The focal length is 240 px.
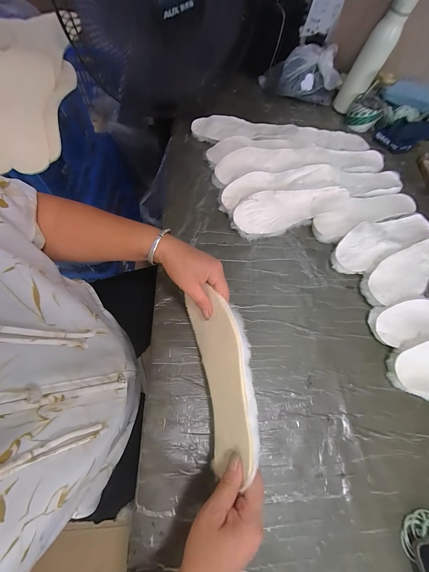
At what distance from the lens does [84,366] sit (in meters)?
0.25

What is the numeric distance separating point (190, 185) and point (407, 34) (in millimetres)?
614

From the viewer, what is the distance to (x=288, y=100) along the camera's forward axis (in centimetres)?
69.6

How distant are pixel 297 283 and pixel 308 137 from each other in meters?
0.41

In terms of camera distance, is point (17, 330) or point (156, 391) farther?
point (156, 391)

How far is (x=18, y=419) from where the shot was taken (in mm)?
190

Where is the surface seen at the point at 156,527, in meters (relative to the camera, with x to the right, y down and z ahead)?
(-0.073, 0.300, 0.292)

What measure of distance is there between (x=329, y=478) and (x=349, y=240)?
0.41 metres

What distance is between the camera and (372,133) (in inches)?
27.08

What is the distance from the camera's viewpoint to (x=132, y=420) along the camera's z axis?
404mm

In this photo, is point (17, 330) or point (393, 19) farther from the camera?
point (393, 19)

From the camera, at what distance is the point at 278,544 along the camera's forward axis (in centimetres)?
29.8

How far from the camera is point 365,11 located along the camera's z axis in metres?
0.56

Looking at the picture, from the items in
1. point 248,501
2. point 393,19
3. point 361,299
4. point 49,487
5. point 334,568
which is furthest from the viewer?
point 393,19

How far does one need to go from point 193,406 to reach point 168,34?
71.3 centimetres

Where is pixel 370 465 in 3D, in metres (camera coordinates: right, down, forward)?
(0.227, 0.262, 0.344)

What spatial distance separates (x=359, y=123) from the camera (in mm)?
661

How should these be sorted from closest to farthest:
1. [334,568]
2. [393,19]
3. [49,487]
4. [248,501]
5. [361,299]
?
[49,487] < [248,501] < [334,568] < [361,299] < [393,19]

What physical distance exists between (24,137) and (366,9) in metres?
0.82

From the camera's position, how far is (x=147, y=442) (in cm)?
33.0

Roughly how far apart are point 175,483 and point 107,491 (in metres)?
0.18

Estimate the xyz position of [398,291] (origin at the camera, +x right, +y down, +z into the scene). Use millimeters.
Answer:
(353, 10, 451)
